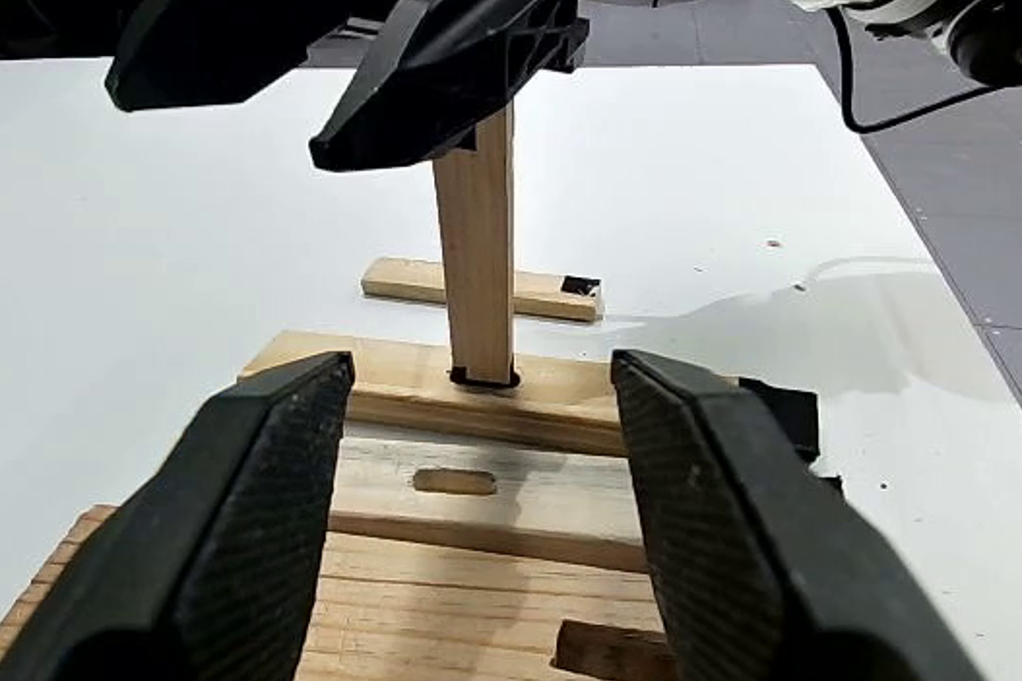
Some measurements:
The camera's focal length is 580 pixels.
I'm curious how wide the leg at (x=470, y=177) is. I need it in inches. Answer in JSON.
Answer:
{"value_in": 0.9}
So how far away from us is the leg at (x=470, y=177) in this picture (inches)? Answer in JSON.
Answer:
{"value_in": 7.4}
